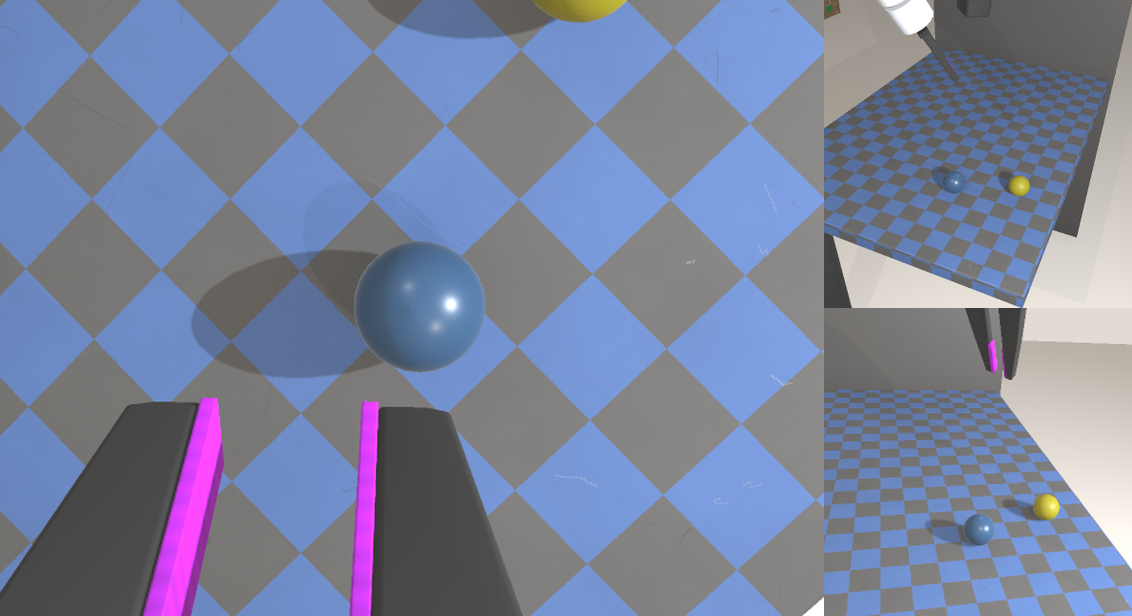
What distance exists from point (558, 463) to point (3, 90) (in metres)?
0.237

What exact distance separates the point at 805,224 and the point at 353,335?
157 millimetres

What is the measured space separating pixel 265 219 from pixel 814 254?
18.7cm

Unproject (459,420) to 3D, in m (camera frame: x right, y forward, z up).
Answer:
(0.017, 0.342, -0.039)

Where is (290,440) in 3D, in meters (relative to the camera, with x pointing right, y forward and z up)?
(-0.043, 0.349, -0.047)

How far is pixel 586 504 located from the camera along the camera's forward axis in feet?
1.114

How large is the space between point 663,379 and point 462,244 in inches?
3.26

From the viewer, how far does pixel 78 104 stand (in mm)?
349

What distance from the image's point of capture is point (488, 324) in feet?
1.112

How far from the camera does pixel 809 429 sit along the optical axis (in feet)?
1.084

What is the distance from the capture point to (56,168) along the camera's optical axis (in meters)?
0.351

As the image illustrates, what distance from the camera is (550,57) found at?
0.331 meters

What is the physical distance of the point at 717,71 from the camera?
0.326 metres

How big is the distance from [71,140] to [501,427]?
0.183 metres

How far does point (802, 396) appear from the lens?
12.99 inches

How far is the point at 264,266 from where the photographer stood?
1.134 ft

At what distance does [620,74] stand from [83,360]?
0.214 metres

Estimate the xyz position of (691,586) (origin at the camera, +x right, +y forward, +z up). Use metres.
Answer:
(0.096, 0.338, -0.096)
